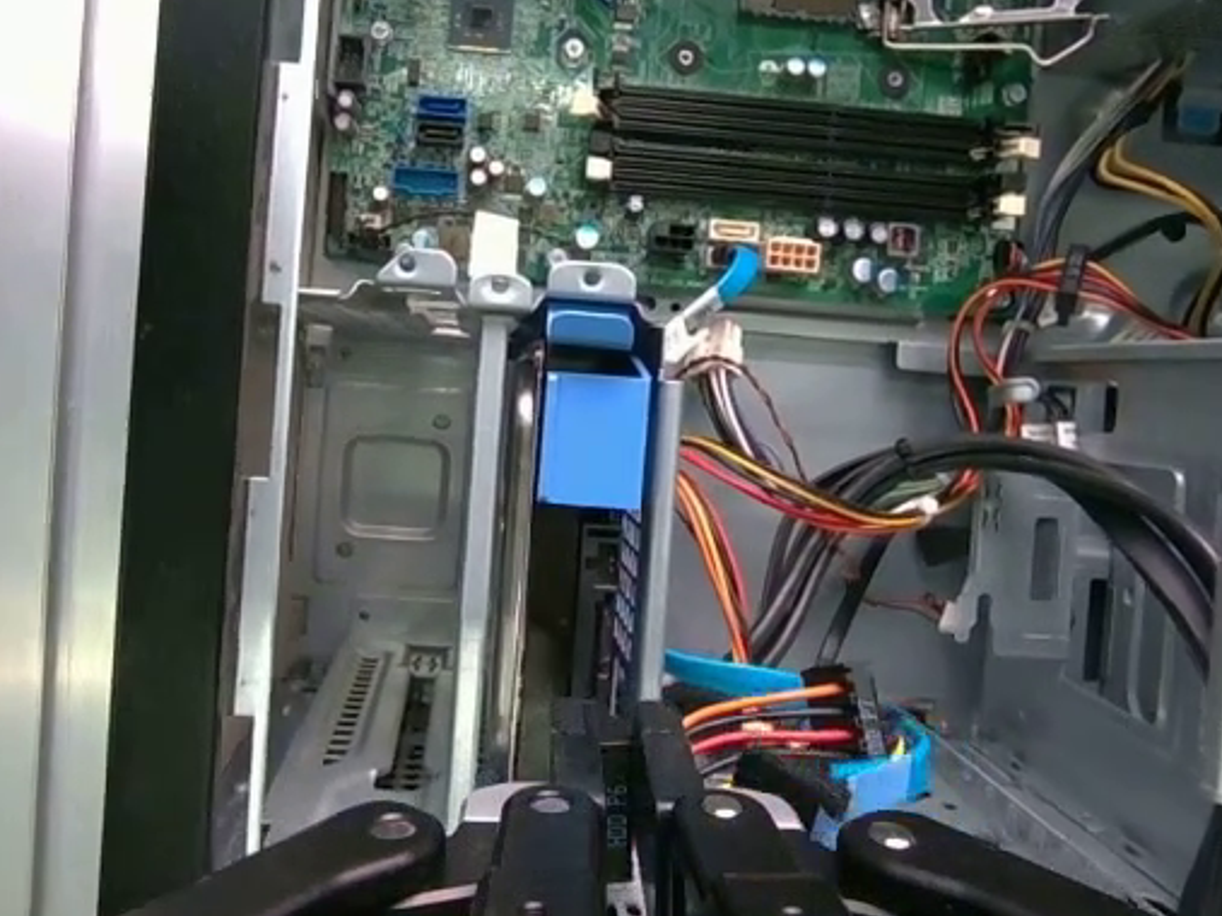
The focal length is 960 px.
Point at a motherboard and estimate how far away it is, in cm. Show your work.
Pixel: (608, 18)
Edge pixels: (339, 9), (1025, 55)
Span in pixels = √((1025 - 339)² + (55 - 9)²) = 688 px
Physical span ≈ 24.6 cm
Depth = focal length × physical span / span in pixels = 960 × 24.6 / 688 = 34.3 cm
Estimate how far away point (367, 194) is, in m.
0.33
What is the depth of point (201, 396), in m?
0.17
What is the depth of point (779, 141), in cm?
33.6
